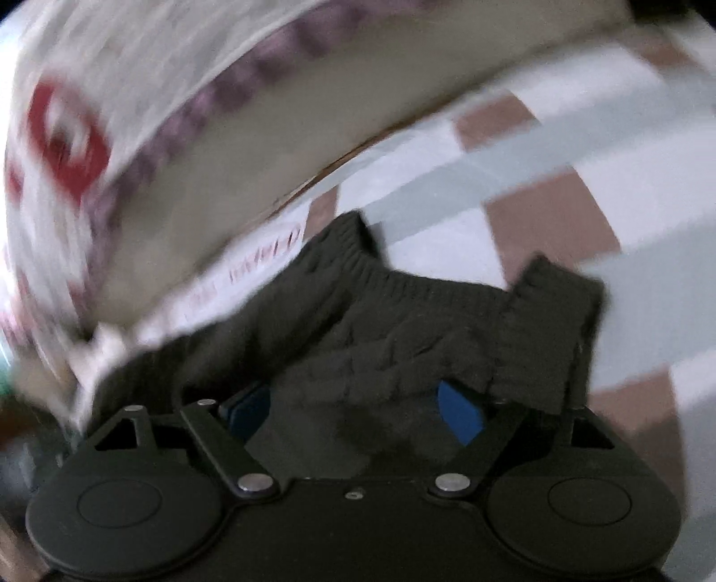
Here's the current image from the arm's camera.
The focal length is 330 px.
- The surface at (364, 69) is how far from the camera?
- Depth: 10.7 inches.
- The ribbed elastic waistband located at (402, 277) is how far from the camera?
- Depth: 7.0 inches.
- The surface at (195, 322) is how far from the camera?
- Depth: 17.9 inches.
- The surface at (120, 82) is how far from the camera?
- Depth: 10.1 inches.
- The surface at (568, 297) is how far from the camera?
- Depth: 4.8 inches.
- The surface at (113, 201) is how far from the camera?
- Depth: 14.7 inches.
